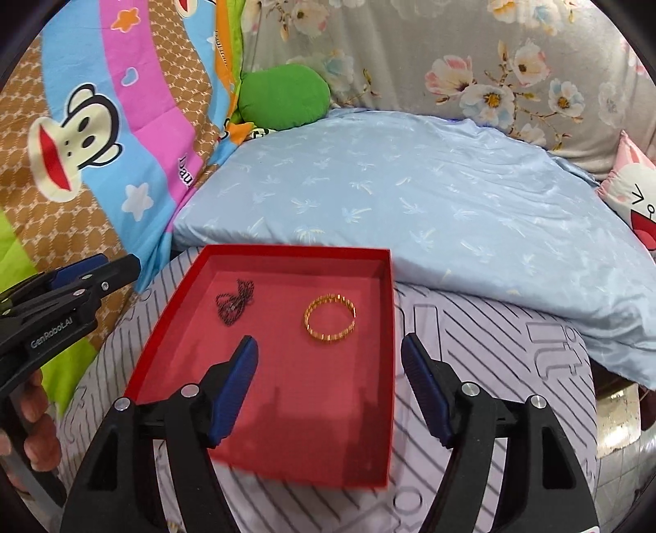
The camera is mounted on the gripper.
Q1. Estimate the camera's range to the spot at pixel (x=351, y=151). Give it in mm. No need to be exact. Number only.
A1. 541

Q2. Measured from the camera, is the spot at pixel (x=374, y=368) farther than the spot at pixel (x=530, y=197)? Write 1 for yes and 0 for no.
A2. 0

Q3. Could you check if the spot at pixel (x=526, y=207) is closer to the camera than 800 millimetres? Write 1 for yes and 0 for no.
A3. 1

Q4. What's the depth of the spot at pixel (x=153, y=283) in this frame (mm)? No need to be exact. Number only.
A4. 340

